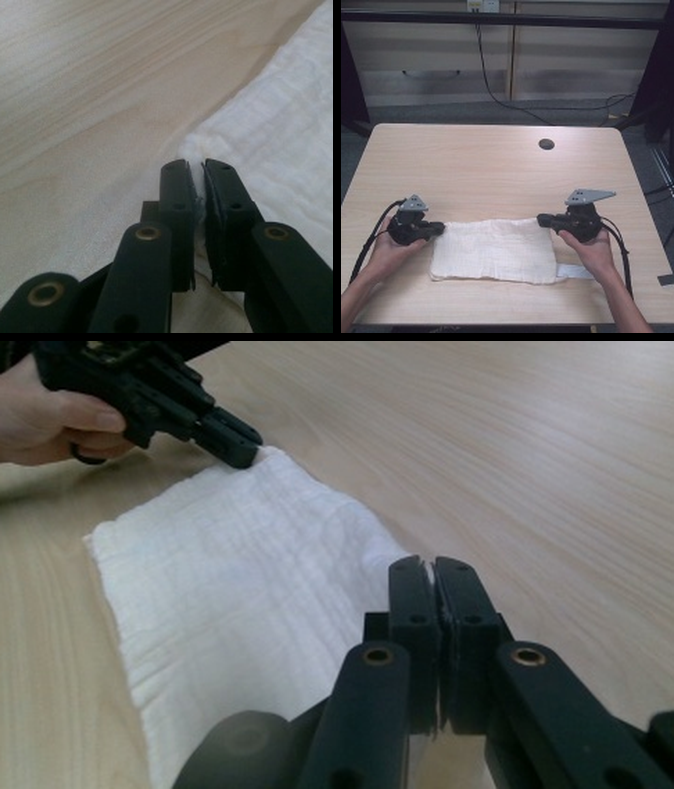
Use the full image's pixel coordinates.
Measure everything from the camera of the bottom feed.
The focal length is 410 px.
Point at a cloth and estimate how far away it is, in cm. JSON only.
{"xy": [239, 574], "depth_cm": 22.4}
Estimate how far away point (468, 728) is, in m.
0.078
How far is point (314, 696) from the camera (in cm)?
17.2
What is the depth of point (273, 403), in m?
0.356
